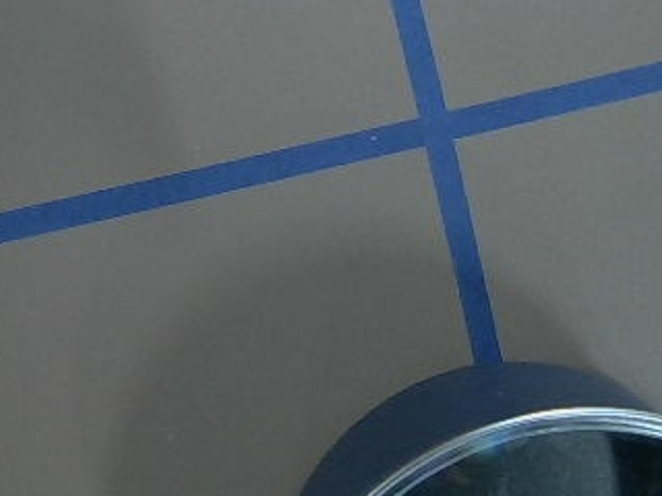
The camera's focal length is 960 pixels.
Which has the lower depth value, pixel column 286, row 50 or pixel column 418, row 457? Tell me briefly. Pixel column 418, row 457 is nearer.
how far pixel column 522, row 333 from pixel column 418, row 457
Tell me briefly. Looks like 10.1 centimeters.
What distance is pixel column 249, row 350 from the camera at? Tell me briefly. Depth: 33.8 centimeters.
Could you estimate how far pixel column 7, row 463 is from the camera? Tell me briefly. I'd estimate 33.9 centimeters.
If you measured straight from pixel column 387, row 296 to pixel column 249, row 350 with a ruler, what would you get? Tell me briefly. Close to 5.1 centimeters.
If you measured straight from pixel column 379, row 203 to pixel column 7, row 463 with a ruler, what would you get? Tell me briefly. They're about 15.4 centimeters apart.
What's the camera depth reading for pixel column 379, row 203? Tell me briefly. Roughly 33.4 centimeters.
